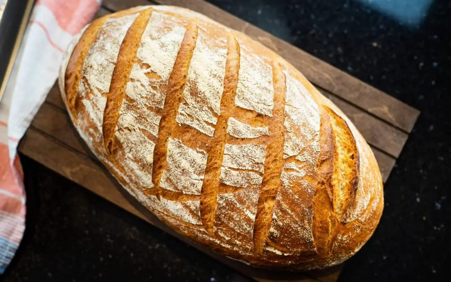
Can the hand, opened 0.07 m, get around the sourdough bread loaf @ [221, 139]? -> No.
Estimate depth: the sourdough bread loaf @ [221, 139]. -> 0.375 m.
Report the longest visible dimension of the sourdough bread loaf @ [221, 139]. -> I'd guess 0.300 m.
